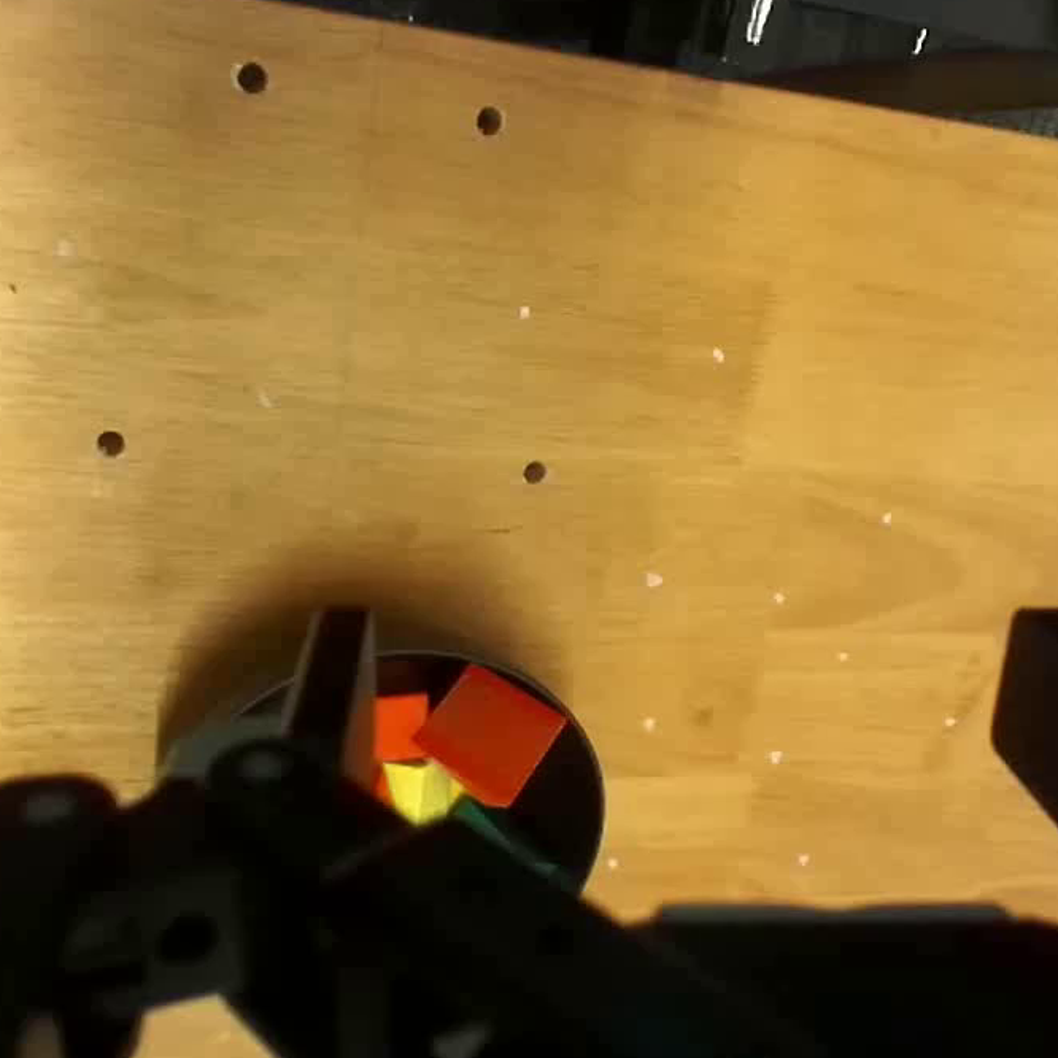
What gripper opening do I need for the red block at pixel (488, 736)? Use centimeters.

Best guess: 4.4 centimeters.

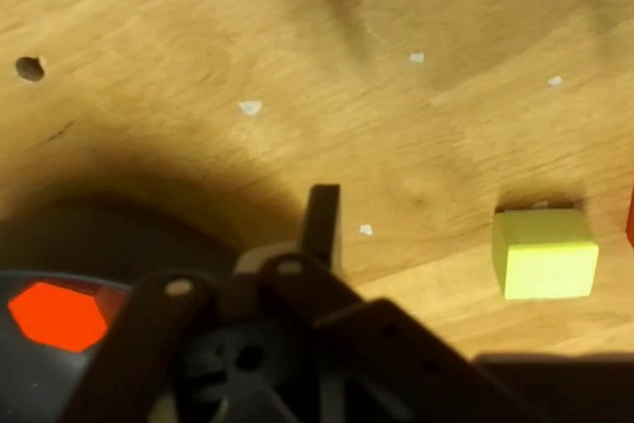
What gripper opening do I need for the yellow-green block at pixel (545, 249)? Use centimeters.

Best guess: 4.0 centimeters.

